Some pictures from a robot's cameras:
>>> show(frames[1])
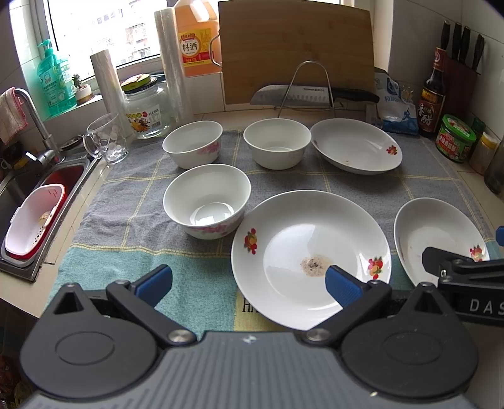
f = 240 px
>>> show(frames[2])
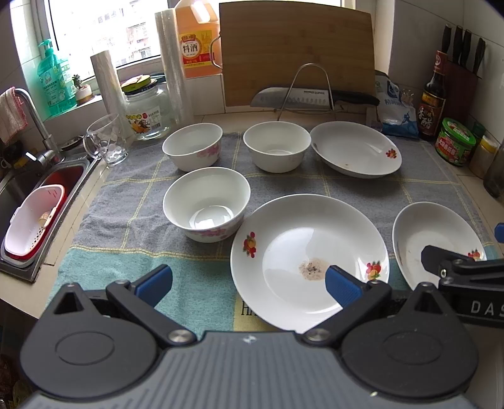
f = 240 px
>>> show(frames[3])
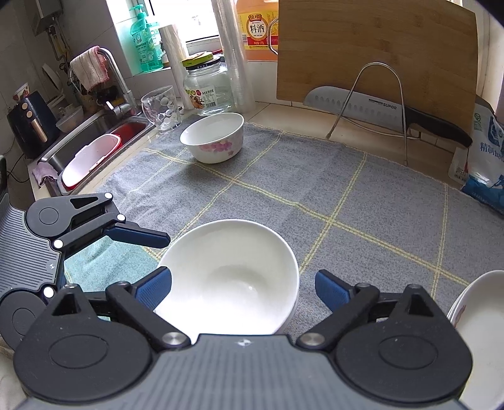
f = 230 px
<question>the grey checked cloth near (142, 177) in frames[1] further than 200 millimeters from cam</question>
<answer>Yes.</answer>
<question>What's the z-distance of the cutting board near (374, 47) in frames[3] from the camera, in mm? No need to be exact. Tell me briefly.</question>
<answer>Estimated at 252 millimeters.</answer>
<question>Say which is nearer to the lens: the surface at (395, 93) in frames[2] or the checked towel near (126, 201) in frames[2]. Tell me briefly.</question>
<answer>It looks like the checked towel near (126, 201) in frames[2] is nearer.</answer>
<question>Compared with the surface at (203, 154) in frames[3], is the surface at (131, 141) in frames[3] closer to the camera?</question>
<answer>No.</answer>
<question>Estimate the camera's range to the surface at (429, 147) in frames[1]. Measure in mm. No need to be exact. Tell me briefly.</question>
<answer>Approximately 430 millimeters.</answer>
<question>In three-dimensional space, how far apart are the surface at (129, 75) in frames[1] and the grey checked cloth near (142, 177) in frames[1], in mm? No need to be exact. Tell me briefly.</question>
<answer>Roughly 434 millimeters.</answer>
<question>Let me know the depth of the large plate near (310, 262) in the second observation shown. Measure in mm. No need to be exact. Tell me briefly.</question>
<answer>I'd estimate 272 millimeters.</answer>
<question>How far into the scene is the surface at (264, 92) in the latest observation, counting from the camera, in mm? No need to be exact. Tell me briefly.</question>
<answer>Close to 504 millimeters.</answer>
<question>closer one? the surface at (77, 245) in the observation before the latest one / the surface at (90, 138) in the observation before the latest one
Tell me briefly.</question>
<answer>Looks like the surface at (77, 245) in the observation before the latest one.</answer>
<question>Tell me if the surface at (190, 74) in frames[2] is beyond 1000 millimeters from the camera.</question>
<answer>No.</answer>
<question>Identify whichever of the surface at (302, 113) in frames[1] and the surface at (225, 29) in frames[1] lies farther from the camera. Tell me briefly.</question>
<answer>That's the surface at (302, 113) in frames[1].</answer>
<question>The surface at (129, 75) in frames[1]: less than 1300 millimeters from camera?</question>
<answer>Yes.</answer>
